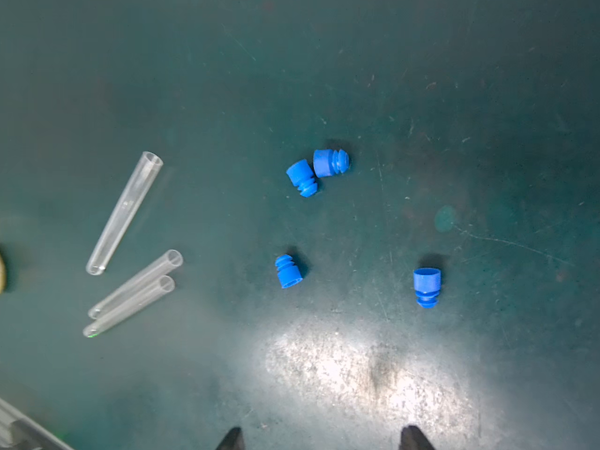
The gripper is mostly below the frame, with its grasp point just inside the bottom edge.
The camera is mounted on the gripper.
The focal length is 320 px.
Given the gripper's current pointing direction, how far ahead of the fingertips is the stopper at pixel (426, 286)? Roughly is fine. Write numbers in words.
ten centimetres
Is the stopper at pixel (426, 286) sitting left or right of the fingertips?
right
